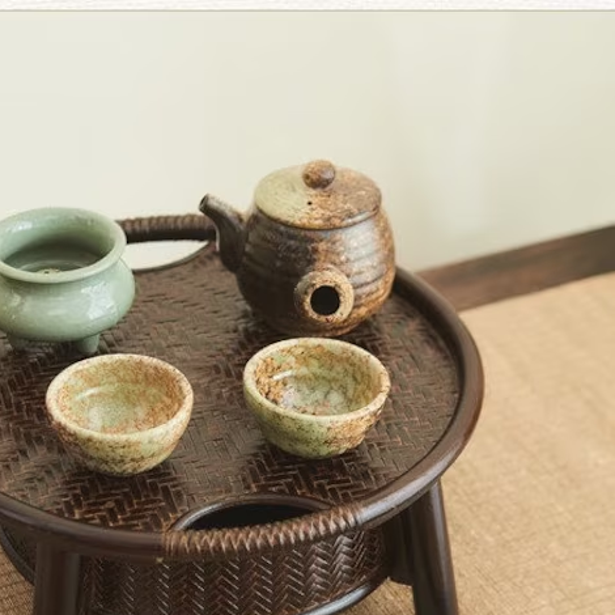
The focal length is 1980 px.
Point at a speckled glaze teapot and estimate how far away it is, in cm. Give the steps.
Position in the image: (309, 249)
Opposite edges: (207, 195), (389, 292)
Span in the image = √((389 - 207)² + (292 - 195)²) = 206 px
True span ≈ 10.6 cm
Distance = focal length · true span / span in the image = 1980 · 10.6 / 206 = 101.9 cm
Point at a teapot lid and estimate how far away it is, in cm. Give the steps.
Position in the image: (317, 196)
Opposite edges: (255, 195), (381, 198)
Span in the image = √((381 - 255)² + (198 - 195)²) = 126 px
True span ≈ 6.5 cm
Distance = focal length · true span / span in the image = 1980 · 6.5 / 126 = 102.1 cm
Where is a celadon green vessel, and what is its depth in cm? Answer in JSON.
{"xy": [55, 278], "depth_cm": 98.6}
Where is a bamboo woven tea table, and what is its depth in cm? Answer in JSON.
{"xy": [217, 475], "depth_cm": 96.3}
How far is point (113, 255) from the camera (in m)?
1.00
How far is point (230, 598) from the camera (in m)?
0.98
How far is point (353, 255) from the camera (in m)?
1.01
